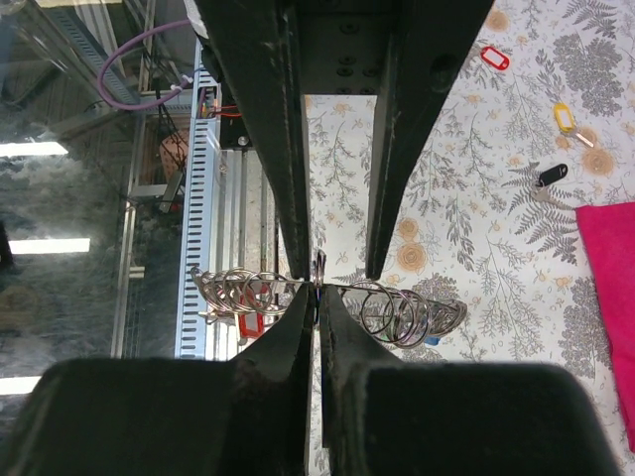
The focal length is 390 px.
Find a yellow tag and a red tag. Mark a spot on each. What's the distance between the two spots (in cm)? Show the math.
Yellow tag: pixel (563, 114), depth ~ 58.0 cm
Red tag: pixel (492, 57), depth ~ 60.9 cm
Gap across the image ~ 13.7 cm
Depth gap = 60.9 - 58.0 = 2.9 cm
Total distance = sqrt(gap across the image**2 + depth gap**2) = sqrt(13.7**2 + 2.9**2) = 14.0 cm
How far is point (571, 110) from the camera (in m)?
0.58
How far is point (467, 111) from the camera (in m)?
0.58
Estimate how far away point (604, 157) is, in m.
0.56
